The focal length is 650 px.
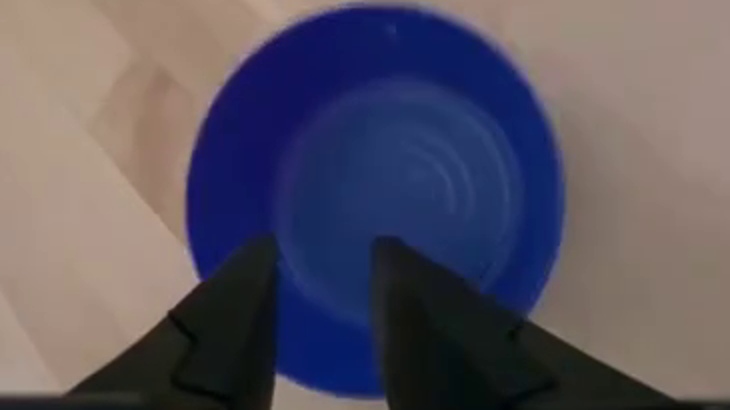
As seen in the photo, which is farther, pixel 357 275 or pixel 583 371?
pixel 357 275

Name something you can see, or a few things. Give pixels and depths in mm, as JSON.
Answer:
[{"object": "blue bowl", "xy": [377, 189], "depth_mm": 234}]

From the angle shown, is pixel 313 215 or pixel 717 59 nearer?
pixel 717 59

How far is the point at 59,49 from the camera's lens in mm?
301

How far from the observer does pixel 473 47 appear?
0.198 metres

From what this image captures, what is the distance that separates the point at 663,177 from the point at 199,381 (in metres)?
0.184

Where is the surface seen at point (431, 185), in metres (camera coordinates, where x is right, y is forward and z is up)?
(0.022, 0.229, 0.007)

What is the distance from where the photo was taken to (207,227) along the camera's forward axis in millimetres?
213

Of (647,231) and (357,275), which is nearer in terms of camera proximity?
(647,231)

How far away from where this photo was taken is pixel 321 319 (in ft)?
0.752

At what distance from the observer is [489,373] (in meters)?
0.067

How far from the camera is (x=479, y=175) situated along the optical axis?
0.223 metres

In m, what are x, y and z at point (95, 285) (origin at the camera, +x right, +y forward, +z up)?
(-0.122, 0.282, -0.036)

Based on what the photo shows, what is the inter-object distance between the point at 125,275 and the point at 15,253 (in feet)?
0.232

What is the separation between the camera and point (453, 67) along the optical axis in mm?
216

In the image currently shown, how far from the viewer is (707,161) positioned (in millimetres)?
207

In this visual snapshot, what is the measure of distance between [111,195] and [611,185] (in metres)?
0.202

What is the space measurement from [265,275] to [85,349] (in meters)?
0.230
